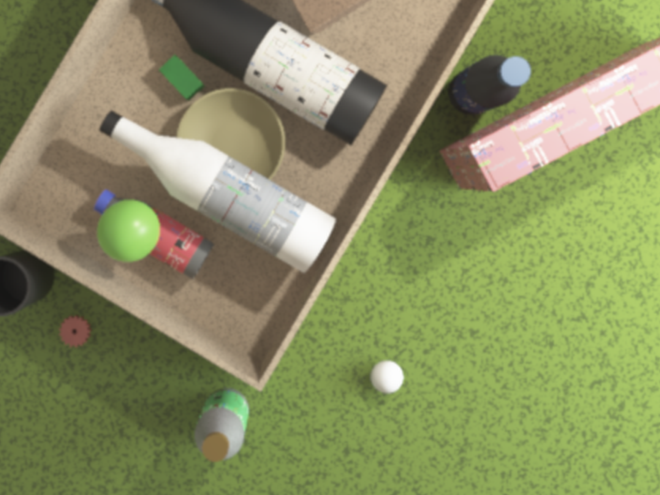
(1) does the block at <181, 78> exceed 600 millimeters in distance from the camera
(Y/N)
Solution: Y
(2) How far does the mug at <8, 282> lie from the point of view of this shot? Tell me briefly.
Solution: 1142 millimeters, roughly.
(3) distance camera the bowl at <238, 128>
Tell me briefly.
Solution: 1136 millimeters, roughly.
(4) Estimate the distance from the camera to the ball at <386, 377>. Tell me briefly.
Solution: Depth: 1137 millimeters.
(5) How far off is the spot at pixel <304, 154> from whoever took this picture? Tell me briefly.
Solution: It's 1146 millimeters away.
(6) From the camera, how far is the spot at pixel <43, 139>? Tell me briefly.
Solution: 1096 millimeters from the camera.
